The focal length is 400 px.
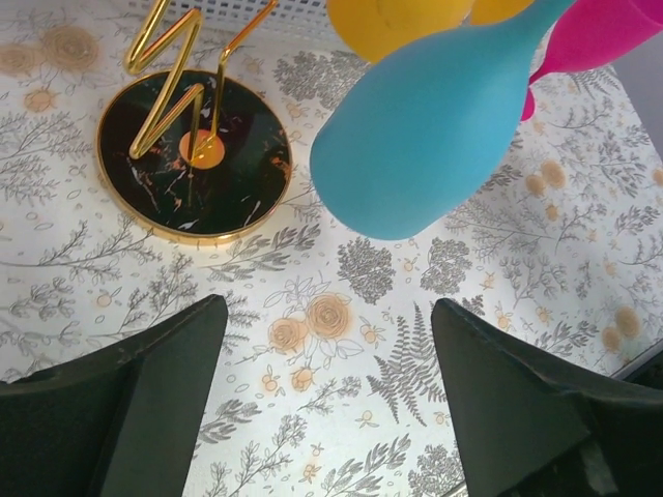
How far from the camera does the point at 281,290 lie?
1.127 ft

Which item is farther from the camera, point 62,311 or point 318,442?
point 318,442

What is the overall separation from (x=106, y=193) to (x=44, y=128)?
0.068m

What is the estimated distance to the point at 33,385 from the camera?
0.216 ft

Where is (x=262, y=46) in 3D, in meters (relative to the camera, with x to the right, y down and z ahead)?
(-0.072, -0.209, 0.401)

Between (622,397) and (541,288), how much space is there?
0.433 m

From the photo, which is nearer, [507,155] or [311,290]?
[311,290]

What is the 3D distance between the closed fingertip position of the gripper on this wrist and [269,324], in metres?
0.194

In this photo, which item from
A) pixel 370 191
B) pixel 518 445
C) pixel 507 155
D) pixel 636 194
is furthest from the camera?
pixel 636 194

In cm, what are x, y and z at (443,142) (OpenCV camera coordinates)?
(4.4, -4.5, 16.1)

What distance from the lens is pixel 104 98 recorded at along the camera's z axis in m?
0.332

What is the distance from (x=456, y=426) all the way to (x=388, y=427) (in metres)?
0.245

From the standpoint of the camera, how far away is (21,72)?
1.031 ft

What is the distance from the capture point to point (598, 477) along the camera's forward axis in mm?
61

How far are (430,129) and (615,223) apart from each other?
1.640 ft

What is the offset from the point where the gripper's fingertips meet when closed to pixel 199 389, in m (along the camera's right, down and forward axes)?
(-0.038, 0.023, -0.026)

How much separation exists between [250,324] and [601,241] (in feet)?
1.491

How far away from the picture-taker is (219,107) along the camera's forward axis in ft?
0.976

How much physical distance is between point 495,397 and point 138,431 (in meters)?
0.080

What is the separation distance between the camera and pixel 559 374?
0.259 feet

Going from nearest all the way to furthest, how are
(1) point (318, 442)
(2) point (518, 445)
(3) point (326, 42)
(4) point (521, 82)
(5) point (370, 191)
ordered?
(2) point (518, 445) < (4) point (521, 82) < (5) point (370, 191) < (1) point (318, 442) < (3) point (326, 42)

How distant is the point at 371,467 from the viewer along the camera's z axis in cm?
33.2

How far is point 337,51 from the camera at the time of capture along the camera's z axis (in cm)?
43.3

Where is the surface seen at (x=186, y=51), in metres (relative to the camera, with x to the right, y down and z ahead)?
(-0.071, -0.098, 0.192)

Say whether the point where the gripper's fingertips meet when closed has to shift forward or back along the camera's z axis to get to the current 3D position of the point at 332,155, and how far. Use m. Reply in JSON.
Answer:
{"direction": "forward", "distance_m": 0.049}

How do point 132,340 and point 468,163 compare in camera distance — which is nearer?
point 132,340

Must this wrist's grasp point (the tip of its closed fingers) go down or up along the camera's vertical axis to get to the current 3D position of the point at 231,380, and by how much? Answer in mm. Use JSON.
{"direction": "down", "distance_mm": 80}
